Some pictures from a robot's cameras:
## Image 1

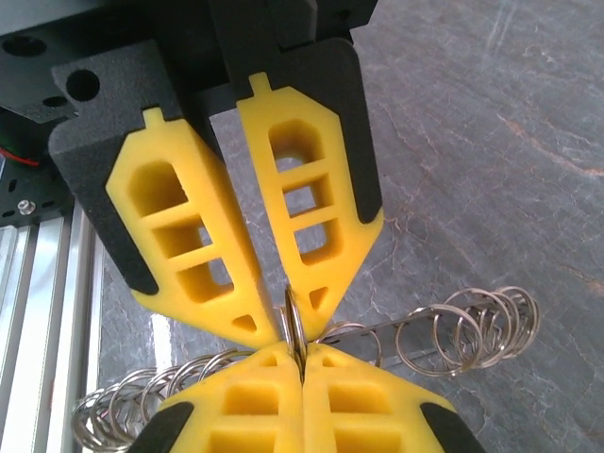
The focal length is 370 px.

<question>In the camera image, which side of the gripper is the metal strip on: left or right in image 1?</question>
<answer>Left</answer>
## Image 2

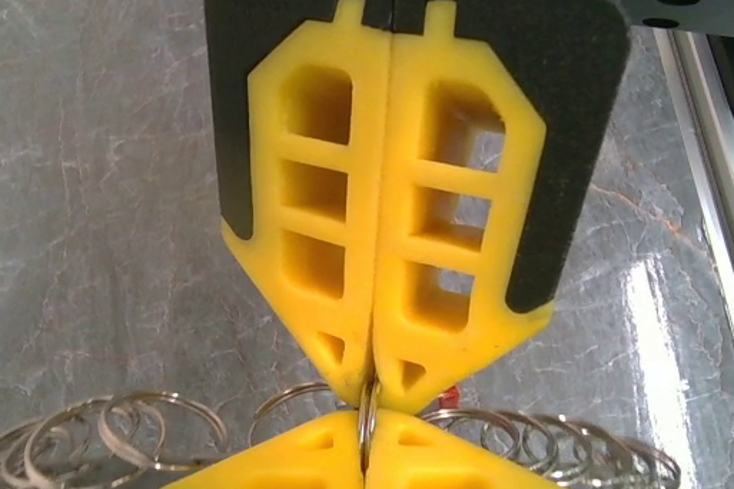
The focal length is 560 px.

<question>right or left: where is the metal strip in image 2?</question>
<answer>Right</answer>
